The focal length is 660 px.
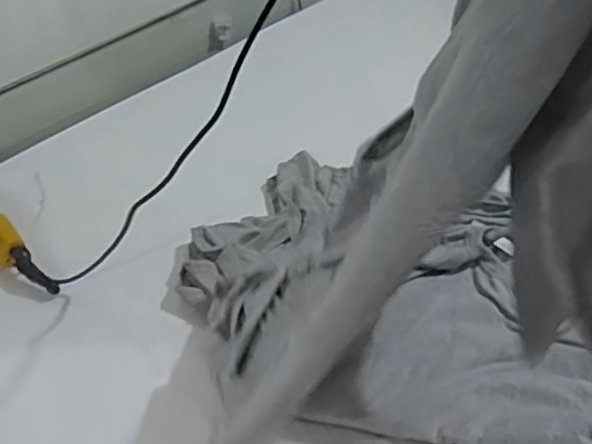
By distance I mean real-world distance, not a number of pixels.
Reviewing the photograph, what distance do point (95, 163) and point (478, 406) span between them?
74.5 cm

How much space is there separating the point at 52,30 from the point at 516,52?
4.325 ft

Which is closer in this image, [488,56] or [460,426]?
[488,56]

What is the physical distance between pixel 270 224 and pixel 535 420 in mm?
441

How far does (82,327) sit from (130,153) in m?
0.35

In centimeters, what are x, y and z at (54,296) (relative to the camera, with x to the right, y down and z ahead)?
(-34.4, 10.6, 93.1)

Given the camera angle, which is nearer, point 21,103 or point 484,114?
point 484,114

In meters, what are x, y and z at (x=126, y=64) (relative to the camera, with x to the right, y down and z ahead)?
(-0.439, -0.407, 1.702)

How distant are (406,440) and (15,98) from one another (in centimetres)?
111.2

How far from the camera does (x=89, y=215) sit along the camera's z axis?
1.07m

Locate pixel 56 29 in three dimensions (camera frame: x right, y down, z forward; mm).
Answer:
(-522, -419, 1423)

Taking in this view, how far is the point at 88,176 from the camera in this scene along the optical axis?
112.2cm

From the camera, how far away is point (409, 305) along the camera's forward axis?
832 millimetres

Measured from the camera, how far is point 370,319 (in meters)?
0.82

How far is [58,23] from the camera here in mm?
1425

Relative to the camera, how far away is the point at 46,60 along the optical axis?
4.659ft

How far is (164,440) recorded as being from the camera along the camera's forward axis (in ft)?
2.69

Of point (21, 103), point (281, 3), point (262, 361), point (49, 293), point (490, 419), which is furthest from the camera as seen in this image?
point (281, 3)

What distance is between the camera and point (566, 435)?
68.5 centimetres

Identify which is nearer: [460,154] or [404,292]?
[460,154]

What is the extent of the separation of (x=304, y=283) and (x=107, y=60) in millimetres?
1055

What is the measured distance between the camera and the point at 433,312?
828 mm

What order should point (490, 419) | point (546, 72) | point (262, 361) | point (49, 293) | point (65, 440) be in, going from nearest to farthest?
1. point (546, 72)
2. point (262, 361)
3. point (490, 419)
4. point (65, 440)
5. point (49, 293)
